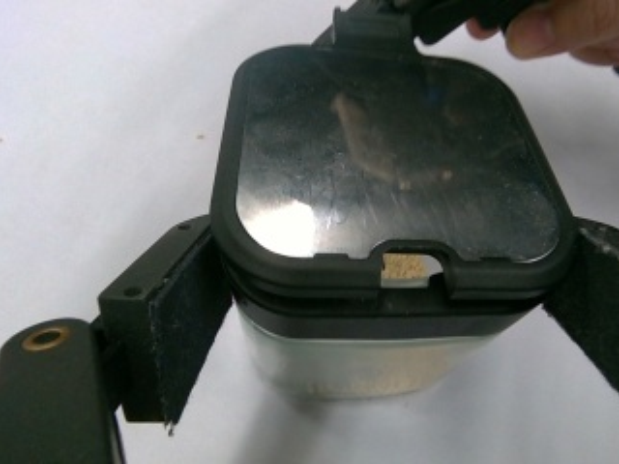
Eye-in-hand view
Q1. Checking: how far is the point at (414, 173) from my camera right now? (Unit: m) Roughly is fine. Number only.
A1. 0.08

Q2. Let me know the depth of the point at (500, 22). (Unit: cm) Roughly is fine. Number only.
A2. 13

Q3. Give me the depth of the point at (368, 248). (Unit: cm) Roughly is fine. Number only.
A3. 7

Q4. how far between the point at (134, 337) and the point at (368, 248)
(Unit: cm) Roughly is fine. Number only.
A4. 4

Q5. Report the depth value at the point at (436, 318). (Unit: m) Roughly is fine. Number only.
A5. 0.08

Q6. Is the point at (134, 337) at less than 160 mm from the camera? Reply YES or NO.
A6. YES.

